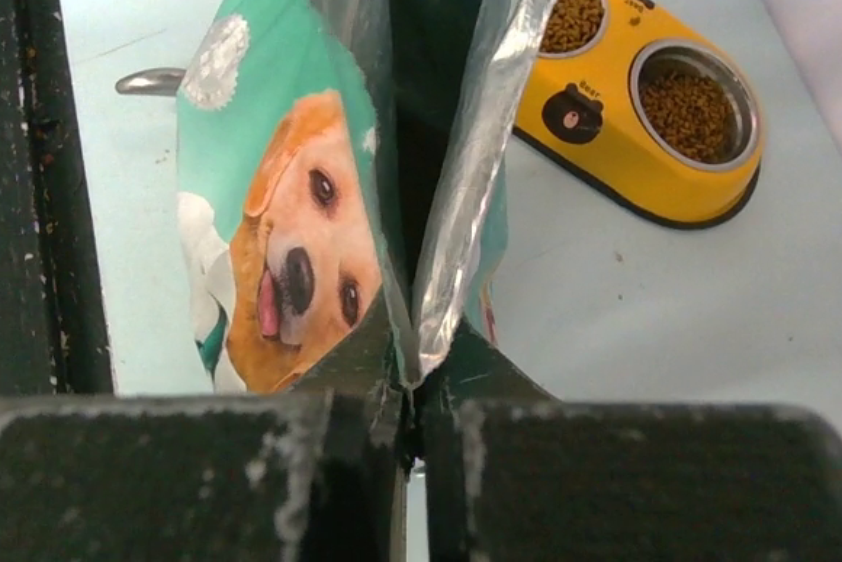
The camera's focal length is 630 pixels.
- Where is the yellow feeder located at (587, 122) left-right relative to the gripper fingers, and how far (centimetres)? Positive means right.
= +14.1
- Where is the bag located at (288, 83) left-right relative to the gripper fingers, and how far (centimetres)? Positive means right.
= -4.3
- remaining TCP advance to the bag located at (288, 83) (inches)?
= 3.3
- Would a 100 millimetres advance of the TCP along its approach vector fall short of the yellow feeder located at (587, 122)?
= Yes.
